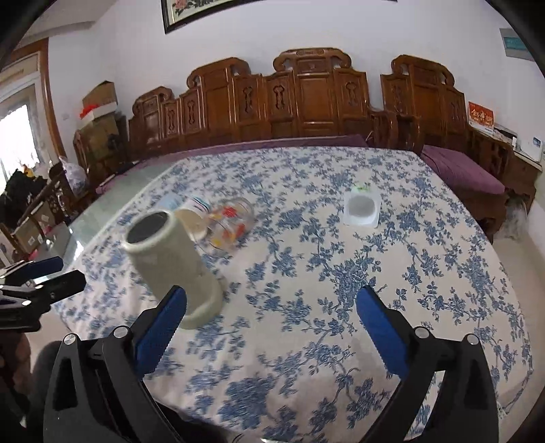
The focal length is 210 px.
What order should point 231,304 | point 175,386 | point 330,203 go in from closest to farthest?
point 175,386 < point 231,304 < point 330,203

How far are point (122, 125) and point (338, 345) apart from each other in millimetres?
2466

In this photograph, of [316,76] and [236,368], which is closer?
[236,368]

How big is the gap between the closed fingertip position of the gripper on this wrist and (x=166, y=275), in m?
0.119

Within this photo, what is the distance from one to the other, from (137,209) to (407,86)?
63.38 inches

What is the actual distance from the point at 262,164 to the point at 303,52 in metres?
1.048

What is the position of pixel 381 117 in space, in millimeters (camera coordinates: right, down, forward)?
(505, -516, 769)

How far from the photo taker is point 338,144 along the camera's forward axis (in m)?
1.066

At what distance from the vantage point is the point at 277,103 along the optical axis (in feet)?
4.017

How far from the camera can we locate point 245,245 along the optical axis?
34.8cm

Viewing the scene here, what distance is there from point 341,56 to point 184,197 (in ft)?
4.266

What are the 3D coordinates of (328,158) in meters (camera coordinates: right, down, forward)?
(0.177, -0.220, 0.611)

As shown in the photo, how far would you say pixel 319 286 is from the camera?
264 millimetres

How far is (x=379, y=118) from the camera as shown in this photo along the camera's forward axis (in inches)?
31.72

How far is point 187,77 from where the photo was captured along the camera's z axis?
1264mm

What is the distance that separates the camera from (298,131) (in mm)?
1267

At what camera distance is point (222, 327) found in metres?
0.232

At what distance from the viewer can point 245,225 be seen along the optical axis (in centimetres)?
36.1

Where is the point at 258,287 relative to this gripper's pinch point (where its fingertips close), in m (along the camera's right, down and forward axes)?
(-0.019, 0.041, 0.147)

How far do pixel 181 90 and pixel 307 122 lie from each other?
1.091 meters

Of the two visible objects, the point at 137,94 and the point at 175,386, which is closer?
the point at 175,386

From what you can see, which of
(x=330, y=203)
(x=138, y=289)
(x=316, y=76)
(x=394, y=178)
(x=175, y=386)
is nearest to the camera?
(x=175, y=386)

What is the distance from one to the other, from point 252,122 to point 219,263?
126.7 centimetres

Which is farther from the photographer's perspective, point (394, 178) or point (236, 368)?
point (394, 178)

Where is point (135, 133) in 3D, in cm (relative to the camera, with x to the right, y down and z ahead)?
(-132.5, -94.3, 157.5)

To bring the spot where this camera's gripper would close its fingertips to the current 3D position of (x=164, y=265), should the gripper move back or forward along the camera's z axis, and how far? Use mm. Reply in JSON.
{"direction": "forward", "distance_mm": 51}

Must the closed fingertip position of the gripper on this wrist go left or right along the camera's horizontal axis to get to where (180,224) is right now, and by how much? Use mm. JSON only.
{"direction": "left", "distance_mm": 92}
